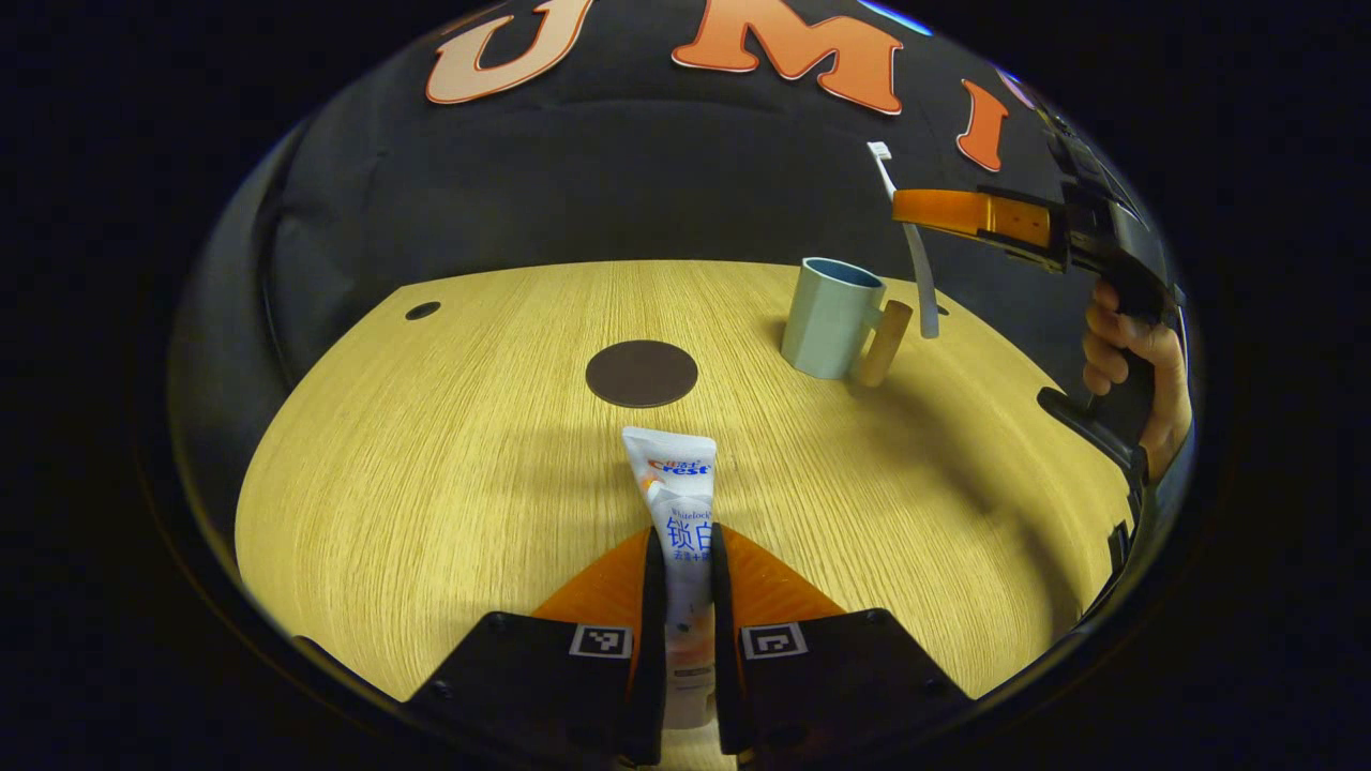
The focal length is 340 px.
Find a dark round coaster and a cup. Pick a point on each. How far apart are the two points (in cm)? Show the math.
Dark round coaster: at (639, 373), depth ≈ 29.7 cm
Cup: at (840, 290), depth ≈ 24.8 cm
Offset across the image ≈ 18.2 cm
Depth offset = 29.7 − 24.8 = 4.9 cm
Straight-line distance = √(offset across the image² + depth offset²) = √(18.2² + 4.9²) = 18.8 cm
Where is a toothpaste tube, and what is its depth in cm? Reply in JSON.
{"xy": [668, 456], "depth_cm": 15.1}
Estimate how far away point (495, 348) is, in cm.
32.4
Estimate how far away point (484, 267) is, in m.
0.52
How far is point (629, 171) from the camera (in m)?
0.42
